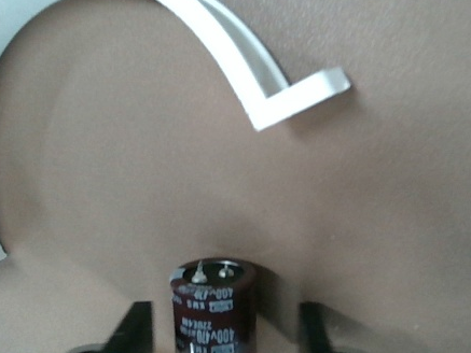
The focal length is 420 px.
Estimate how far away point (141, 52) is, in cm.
15.4
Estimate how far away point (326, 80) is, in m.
0.115
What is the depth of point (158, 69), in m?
0.153
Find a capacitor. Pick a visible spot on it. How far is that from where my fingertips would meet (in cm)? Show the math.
Where the fingertips would meet: at (224, 337), depth ≈ 16.4 cm
Capacitor: at (215, 299), depth ≈ 13.3 cm
Forward = object depth − fingertip depth = 13.3 − 16.4 = -3.1 cm
Right of the fingertips ≈ -0.1 cm
Down from the fingertips ≈ -2.4 cm
Total distance = √(forward² + right² + down²) = √((-3.1)² + (-0.1)² + (-2.4)²) = 3.9 cm
